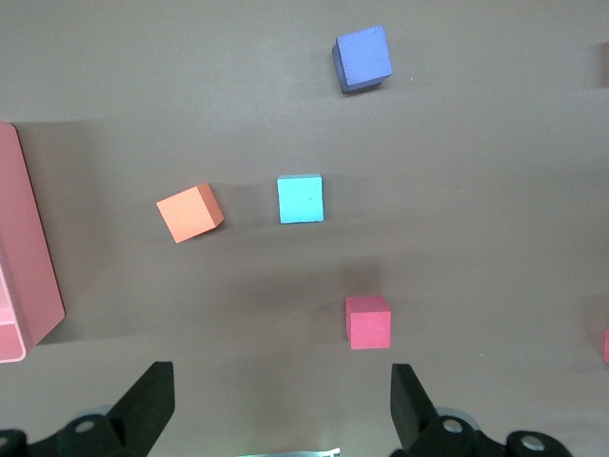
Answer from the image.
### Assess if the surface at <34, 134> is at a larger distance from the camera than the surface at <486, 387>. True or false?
false

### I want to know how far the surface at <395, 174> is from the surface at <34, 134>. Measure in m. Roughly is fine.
0.52 meters

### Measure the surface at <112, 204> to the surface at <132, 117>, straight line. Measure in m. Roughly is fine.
0.13 meters

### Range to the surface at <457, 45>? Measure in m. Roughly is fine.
0.51 meters

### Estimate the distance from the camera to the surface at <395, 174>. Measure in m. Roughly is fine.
0.55 meters

